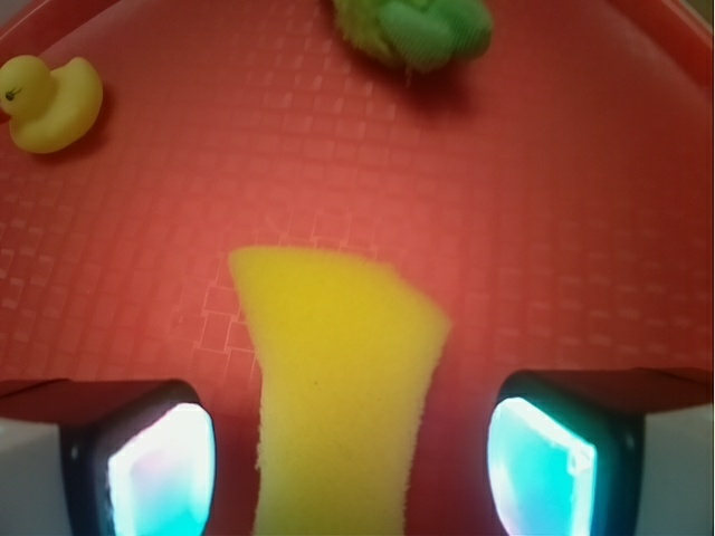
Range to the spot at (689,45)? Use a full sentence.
The spot at (689,45) has a depth from the camera of 11.3 centimetres.
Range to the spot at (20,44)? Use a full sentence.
The spot at (20,44) has a depth from the camera of 12.6 centimetres.
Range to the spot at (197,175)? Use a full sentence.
The spot at (197,175) has a depth from the camera of 10.9 centimetres.
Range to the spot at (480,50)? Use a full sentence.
The spot at (480,50) has a depth from the camera of 9.0 centimetres.
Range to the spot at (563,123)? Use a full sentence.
The spot at (563,123) has a depth from the camera of 11.1 centimetres.
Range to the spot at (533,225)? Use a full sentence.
The spot at (533,225) has a depth from the camera of 10.2 centimetres.
